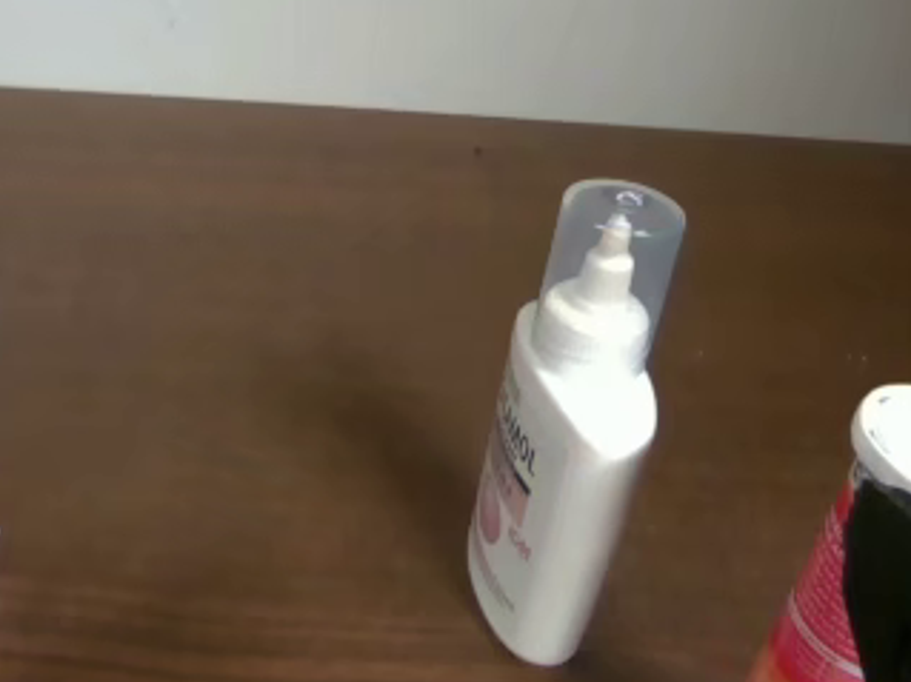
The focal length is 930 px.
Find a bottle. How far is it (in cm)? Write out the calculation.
Position in the image: (578, 403)
Opposite edges: (499, 420), (644, 452)
Span in the image = sqrt((644 - 499)^2 + (452 - 420)^2) = 148 px
Actual span: about 3.9 cm
Depth = focal length * actual span / span in the image = 930 * 3.9 / 148 = 24.5 cm
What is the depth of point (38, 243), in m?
0.454
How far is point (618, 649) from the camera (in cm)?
27.8
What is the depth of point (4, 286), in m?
0.421
